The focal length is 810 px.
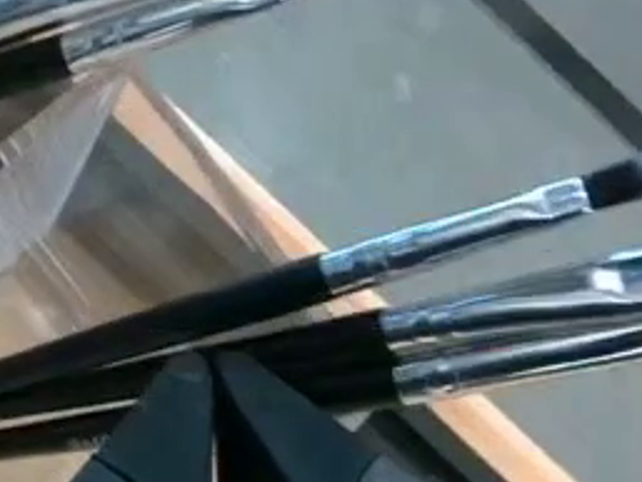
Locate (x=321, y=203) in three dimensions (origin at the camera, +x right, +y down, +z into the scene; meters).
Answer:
(-0.005, -0.054, 1.207)

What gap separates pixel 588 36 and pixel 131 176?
148.2 centimetres

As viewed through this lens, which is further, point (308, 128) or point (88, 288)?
point (308, 128)

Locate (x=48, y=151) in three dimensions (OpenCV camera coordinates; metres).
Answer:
(-0.061, -0.020, 0.175)

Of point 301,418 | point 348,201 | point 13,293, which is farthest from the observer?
point 348,201

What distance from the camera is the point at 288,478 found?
73 millimetres

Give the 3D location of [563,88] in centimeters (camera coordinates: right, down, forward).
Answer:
(39.3, -25.5, 147.7)

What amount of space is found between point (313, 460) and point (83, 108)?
0.421 ft

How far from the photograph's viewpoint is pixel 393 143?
4.241 feet

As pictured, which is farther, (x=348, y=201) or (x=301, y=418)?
(x=348, y=201)

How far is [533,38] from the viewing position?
1481 mm

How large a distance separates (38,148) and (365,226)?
1.063 metres

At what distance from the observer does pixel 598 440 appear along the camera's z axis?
4.268 ft

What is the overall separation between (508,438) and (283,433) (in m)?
0.131

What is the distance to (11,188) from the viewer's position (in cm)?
17.0

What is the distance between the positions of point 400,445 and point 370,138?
1112 mm

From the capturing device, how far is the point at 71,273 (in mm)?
172

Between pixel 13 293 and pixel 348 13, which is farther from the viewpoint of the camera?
pixel 348 13

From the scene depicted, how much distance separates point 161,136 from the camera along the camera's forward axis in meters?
0.187

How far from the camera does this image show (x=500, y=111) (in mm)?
1403

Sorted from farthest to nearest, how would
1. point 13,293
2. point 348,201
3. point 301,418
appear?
point 348,201
point 13,293
point 301,418

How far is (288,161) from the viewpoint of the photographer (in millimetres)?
1204

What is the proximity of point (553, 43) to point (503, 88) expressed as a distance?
152 mm
